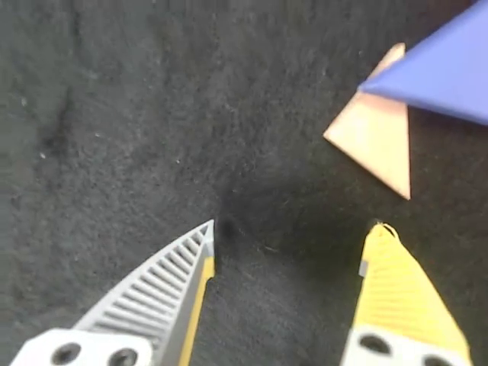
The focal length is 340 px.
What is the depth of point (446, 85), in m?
0.10
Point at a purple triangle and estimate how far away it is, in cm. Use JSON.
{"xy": [442, 69], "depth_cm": 10.2}
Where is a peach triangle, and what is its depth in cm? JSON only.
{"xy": [377, 137], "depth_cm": 11.3}
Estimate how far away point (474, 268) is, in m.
0.13
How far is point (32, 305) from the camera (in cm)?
14.5
